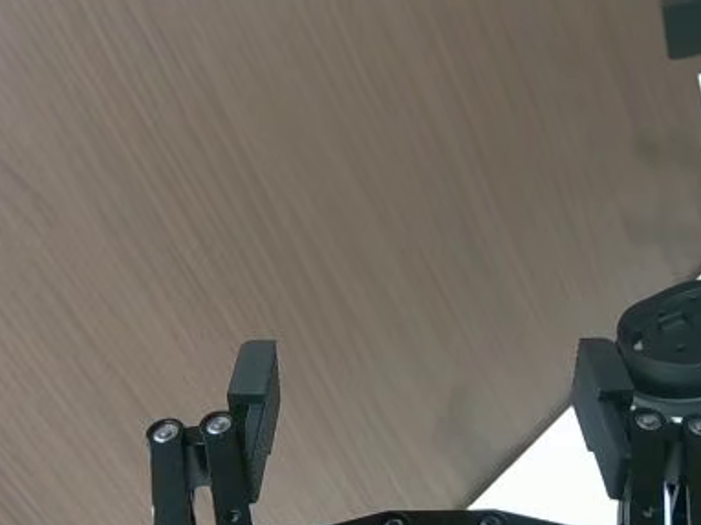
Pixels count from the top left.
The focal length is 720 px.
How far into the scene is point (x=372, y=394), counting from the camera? 432 millimeters
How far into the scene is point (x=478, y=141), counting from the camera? 456 millimeters
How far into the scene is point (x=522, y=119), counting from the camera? 472 millimeters
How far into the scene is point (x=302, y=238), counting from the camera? 403 millimeters
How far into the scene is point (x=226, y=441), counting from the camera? 156 millimeters
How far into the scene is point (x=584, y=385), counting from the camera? 172 millimeters
